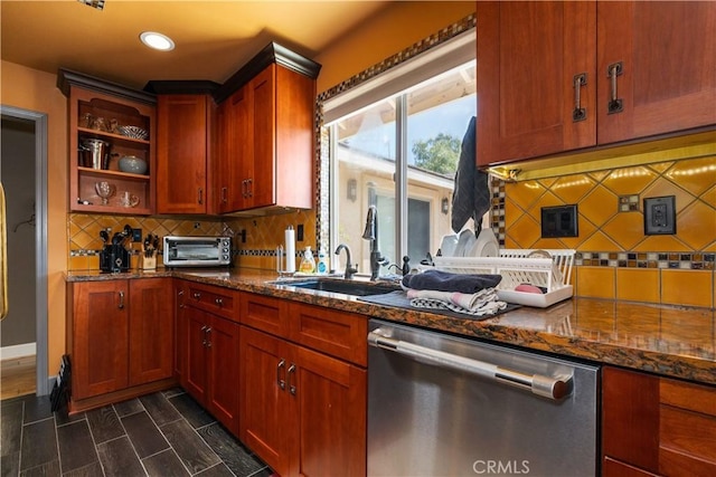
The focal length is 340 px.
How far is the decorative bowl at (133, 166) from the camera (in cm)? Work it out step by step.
Endpoints: (118, 162), (147, 166)
Physical size ≈ 24.1 cm
Apparent size = sqrt((147 - 118)^2 + (166 - 162)^2) = 29 px
Depth = focal length * physical size / apparent size = 340 * 24.1 / 29 = 282.6 cm
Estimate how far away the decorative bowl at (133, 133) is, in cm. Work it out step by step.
Endpoints: (118, 129), (148, 134)
Physical size ≈ 25.0 cm
Apparent size = sqrt((148 - 118)^2 + (134 - 129)^2) = 30 px
Depth = focal length * physical size / apparent size = 340 * 25.0 / 30 = 283.3 cm
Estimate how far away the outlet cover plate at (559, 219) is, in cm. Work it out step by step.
Endpoints: (540, 221), (578, 221)
Physical size ≈ 14.3 cm
Apparent size = 578 - 540 = 38 px
Depth = focal length * physical size / apparent size = 340 * 14.3 / 38 = 127.9 cm
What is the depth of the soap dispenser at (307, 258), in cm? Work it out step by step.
Endpoints: (310, 246), (305, 274)
Physical size ≈ 18.2 cm
Apparent size = sqrt((310 - 305)^2 + (274 - 246)^2) = 28 px
Depth = focal length * physical size / apparent size = 340 * 18.2 / 28 = 221.0 cm
